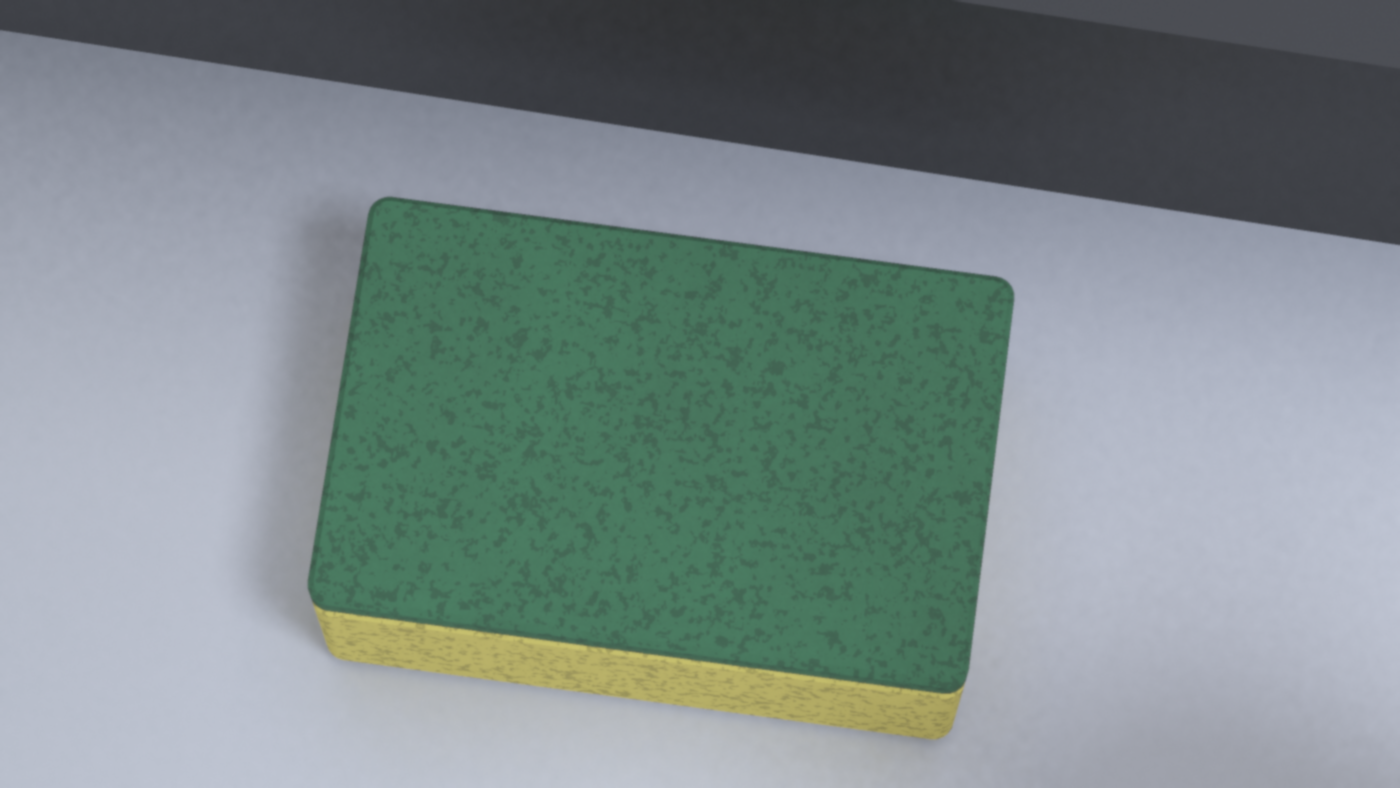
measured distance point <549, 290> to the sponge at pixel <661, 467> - 3 cm.
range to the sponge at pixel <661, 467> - 65 cm.
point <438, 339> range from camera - 65 cm.
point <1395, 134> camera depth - 65 cm.
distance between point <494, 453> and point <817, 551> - 5 cm.
